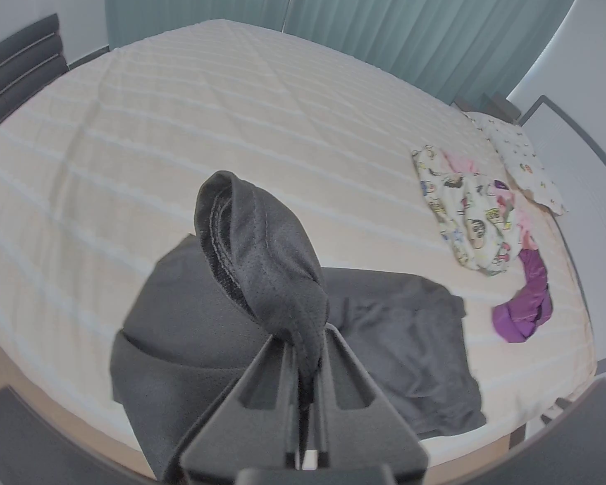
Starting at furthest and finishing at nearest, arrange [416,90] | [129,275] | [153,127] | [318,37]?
[318,37], [416,90], [153,127], [129,275]

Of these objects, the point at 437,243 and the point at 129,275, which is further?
the point at 437,243

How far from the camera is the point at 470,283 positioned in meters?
0.324

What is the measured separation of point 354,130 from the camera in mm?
435

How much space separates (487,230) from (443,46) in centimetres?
148.3

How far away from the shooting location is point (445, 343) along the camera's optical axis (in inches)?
9.53

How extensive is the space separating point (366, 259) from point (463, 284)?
0.655 feet

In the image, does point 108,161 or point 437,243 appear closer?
point 108,161

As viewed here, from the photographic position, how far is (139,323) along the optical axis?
0.159m

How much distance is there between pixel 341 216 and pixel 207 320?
218mm

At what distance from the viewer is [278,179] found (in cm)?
30.2

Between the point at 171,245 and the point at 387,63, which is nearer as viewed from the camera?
the point at 171,245

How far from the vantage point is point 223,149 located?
298 millimetres

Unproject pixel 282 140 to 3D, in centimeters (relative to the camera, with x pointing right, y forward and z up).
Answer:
(-3.5, 34.6, 17.5)

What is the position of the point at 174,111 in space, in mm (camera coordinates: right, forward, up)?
(-233, 307, 228)

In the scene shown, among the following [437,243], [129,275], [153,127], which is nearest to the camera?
[129,275]

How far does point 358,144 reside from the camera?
41.0 centimetres

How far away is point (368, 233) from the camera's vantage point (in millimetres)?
306

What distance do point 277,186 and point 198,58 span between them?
1.681 ft

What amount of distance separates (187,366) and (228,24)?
130.6cm

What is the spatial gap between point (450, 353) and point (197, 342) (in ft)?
0.973

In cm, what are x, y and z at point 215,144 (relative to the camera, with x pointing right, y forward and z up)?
(-13.8, 29.9, 15.1)

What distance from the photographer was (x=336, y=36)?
3.245 feet
